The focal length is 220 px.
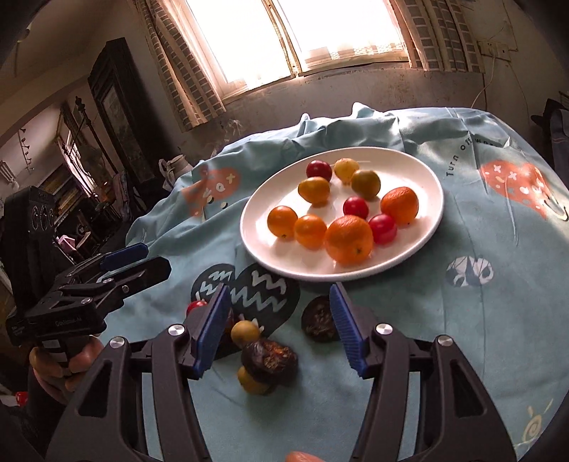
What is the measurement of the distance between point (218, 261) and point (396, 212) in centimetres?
23.0

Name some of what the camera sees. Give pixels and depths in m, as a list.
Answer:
- dark halved fruit (318,320): 0.162 m

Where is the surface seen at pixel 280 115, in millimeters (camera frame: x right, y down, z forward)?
(-6, -618, 1043)

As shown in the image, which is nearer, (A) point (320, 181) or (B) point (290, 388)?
(B) point (290, 388)

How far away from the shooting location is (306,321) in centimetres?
16.7

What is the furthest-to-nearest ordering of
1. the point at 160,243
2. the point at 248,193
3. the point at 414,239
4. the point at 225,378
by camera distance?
1. the point at 248,193
2. the point at 160,243
3. the point at 414,239
4. the point at 225,378

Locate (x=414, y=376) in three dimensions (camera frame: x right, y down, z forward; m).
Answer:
(0.094, 0.103, 0.108)

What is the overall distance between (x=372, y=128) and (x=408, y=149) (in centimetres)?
7.8

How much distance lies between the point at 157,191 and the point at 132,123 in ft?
1.97

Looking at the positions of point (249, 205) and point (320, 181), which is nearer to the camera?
point (320, 181)

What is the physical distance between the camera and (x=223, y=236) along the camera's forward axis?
333 mm

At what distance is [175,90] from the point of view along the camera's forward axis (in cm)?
87.6

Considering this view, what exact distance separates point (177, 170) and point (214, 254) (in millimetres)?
875

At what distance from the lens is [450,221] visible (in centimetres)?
17.7

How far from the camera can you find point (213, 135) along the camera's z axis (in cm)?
127.4

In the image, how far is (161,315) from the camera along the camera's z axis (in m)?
0.25

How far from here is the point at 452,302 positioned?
132 millimetres

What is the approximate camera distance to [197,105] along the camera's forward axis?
101.1 cm
